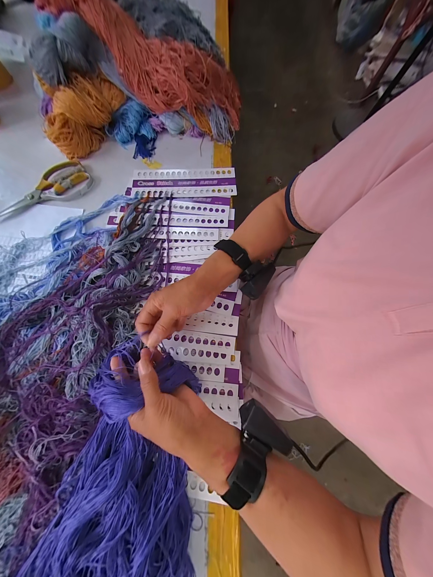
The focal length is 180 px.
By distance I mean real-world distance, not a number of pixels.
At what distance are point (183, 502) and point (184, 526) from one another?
2.5 centimetres

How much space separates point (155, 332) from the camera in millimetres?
263

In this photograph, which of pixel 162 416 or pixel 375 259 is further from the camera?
pixel 162 416

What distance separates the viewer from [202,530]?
0.268 metres

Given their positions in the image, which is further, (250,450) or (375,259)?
(250,450)

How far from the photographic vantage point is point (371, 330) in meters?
0.160

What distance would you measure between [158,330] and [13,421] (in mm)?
272

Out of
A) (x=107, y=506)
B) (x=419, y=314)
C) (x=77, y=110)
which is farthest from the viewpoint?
(x=77, y=110)

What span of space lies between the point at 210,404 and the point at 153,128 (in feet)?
2.131

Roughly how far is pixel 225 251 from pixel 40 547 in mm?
462

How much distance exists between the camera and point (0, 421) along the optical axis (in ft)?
0.966

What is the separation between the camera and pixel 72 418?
26.6cm

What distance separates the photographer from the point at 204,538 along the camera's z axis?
26.5 cm

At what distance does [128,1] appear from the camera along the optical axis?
0.384m

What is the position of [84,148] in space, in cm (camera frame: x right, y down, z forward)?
(-31.6, -33.7, 44.3)

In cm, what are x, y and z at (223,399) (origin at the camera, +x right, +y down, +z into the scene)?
(1.2, 18.5, 30.9)

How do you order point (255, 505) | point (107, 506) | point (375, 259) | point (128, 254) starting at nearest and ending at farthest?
1. point (375, 259)
2. point (255, 505)
3. point (107, 506)
4. point (128, 254)

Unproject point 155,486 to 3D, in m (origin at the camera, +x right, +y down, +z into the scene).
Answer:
(-0.086, 0.280, 0.260)

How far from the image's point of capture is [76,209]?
0.411 metres

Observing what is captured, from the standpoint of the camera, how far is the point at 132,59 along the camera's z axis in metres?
0.389

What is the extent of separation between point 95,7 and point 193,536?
3.032ft

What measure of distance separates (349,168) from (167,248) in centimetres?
31.4

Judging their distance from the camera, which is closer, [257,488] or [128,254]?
[257,488]
